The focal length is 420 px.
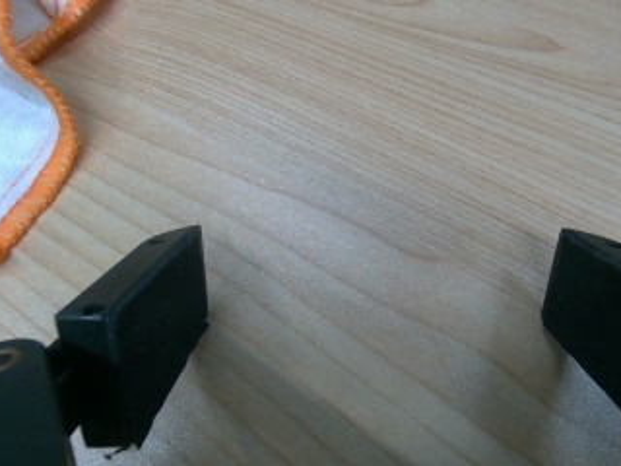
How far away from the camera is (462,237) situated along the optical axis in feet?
0.354

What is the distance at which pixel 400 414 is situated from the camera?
89 millimetres

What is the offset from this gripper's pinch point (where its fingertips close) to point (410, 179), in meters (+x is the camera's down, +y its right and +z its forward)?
(-0.021, 0.013, 0.005)

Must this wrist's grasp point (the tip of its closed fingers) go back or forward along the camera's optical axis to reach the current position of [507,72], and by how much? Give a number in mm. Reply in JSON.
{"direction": "forward", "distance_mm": 22}

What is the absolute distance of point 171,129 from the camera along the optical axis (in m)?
0.130

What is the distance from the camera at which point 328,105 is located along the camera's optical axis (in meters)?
0.131

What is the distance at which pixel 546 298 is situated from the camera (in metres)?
0.094

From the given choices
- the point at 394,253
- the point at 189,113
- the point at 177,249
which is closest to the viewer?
the point at 177,249

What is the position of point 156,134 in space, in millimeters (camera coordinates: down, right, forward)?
(-29, -46, 129)

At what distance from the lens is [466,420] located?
0.289 feet

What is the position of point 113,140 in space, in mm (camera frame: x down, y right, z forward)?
(-28, -58, 129)

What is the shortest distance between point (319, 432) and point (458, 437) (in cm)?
2.9

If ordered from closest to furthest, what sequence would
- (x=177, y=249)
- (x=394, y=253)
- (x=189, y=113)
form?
(x=177, y=249)
(x=394, y=253)
(x=189, y=113)

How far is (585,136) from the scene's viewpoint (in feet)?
0.396

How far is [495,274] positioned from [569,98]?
0.069m

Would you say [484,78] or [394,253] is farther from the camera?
[484,78]

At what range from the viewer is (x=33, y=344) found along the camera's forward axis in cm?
6.2

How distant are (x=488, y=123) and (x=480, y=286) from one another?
0.175 feet

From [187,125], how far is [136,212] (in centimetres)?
3.2

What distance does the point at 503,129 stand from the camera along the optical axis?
12.4 centimetres

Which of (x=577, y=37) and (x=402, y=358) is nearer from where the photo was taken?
(x=402, y=358)

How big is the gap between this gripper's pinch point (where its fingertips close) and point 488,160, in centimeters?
4.6

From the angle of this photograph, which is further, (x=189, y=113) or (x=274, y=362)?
(x=189, y=113)

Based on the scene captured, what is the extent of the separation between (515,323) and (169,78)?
0.412ft

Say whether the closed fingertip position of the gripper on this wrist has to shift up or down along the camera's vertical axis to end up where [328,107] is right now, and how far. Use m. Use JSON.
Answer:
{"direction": "up", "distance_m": 0.045}

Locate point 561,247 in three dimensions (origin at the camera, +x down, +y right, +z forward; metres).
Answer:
(0.003, 0.050, 0.080)

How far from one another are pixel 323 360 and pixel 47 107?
111 millimetres
